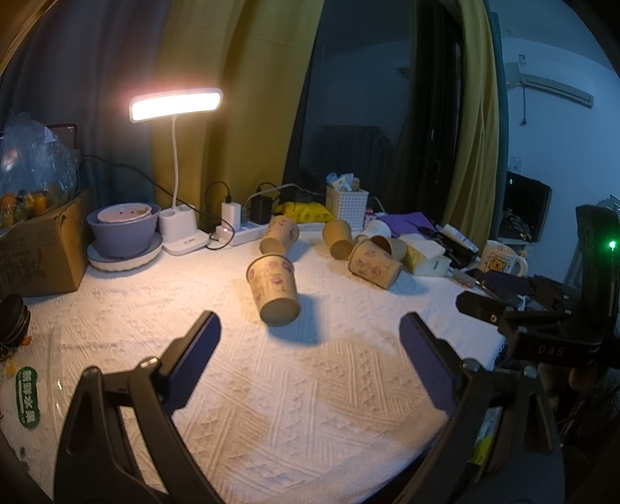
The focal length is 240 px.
Of the two upright gridlines in a rule-of-thirds overlay, which one, left or right, is more distant from the desk lamp? Return JSON. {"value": "right"}
Placing a thin print of this photo face up on a lightbox and looking down, which side would the desk lamp appear on: right or left? Return JSON. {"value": "left"}
If a photographer sorted just the tan paper cup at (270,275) and the desk lamp into near and far layers, would the desk lamp go in the background or the foreground? Return JSON. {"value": "the background"}
